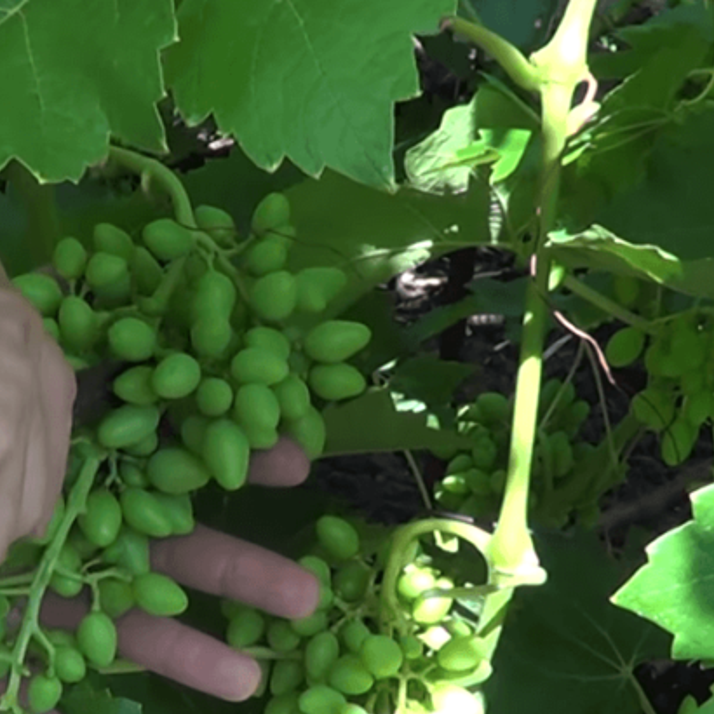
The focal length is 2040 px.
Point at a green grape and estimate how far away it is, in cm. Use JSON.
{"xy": [227, 453], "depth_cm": 59.4}
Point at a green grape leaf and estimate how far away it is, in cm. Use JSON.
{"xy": [565, 685], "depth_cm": 75.6}
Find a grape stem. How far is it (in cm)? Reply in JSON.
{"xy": [47, 575], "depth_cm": 59.8}
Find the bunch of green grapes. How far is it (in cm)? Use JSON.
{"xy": [154, 439], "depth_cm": 61.4}
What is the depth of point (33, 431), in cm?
58.7
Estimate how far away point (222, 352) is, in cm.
59.9
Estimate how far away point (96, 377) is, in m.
0.616
